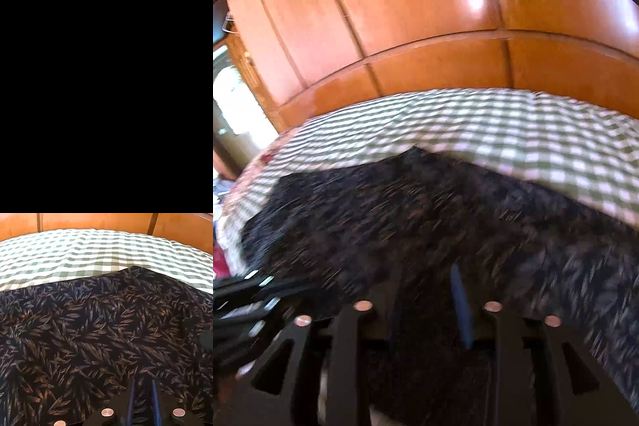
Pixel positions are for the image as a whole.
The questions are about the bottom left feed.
**Question:** What's the camera depth reading for the green-and-white checked cover at (x=74, y=250)?
**Answer:** The green-and-white checked cover at (x=74, y=250) sits 32 cm from the camera.

**Question:** Point (x=159, y=345) and point (x=62, y=281): which is further from the camera?
**Answer:** Measured from the camera, the farther of point (x=159, y=345) and point (x=62, y=281) is point (x=62, y=281).

**Question:** Relative to the camera, is point (x=169, y=404) farther off than point (x=183, y=353)?
**Answer:** No.

**Question:** Depth of point (x=152, y=343) from the viewer?
**Answer:** The distance from the camera to point (x=152, y=343) is 16 cm.

